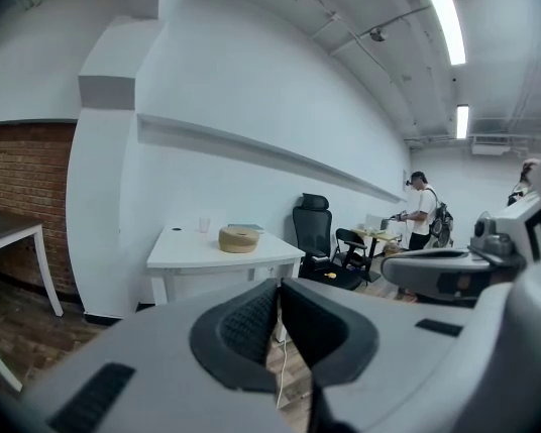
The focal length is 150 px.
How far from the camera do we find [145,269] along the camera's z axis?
0.983 meters

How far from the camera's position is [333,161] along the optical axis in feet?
5.017

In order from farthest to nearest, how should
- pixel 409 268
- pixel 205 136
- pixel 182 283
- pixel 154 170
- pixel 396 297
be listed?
pixel 396 297 > pixel 182 283 > pixel 205 136 > pixel 154 170 > pixel 409 268

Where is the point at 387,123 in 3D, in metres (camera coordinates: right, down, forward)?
(2.317, -1.801, 2.214)

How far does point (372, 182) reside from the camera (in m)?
2.064

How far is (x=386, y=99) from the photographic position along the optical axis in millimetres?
1833

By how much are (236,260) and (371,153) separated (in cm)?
243.8

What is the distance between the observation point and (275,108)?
1092 millimetres

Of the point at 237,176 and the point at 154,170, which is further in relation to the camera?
the point at 237,176

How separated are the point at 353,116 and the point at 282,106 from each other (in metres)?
1.215

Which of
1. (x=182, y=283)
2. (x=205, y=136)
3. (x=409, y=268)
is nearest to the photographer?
(x=409, y=268)

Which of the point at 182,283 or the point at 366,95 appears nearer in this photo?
the point at 182,283

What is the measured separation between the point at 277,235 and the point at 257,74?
58.52 inches

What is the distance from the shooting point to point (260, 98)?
3.335 ft

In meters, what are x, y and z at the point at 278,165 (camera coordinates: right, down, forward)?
(0.070, -0.484, 1.374)

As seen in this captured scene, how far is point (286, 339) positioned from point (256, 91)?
1971 millimetres

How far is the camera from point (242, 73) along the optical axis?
893 mm

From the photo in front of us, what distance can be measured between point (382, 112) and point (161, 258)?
366.7cm

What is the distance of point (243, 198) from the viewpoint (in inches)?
50.23

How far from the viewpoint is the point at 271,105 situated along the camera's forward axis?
106.9 cm

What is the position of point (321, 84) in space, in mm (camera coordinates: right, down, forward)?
(569, -1482, 1292)

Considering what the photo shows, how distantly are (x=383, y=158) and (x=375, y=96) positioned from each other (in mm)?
1159

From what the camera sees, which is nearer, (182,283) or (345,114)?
(182,283)
